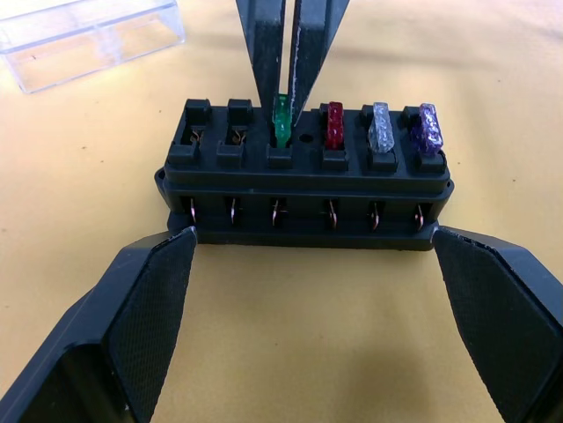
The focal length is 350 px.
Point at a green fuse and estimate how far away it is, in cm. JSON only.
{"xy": [282, 118], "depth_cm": 10.8}
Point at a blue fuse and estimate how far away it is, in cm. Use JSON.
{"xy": [382, 141], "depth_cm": 10.8}
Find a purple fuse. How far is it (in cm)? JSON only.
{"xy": [427, 134], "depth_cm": 11.0}
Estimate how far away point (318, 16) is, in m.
0.10
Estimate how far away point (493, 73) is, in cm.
19.5
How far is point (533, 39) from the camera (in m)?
0.22
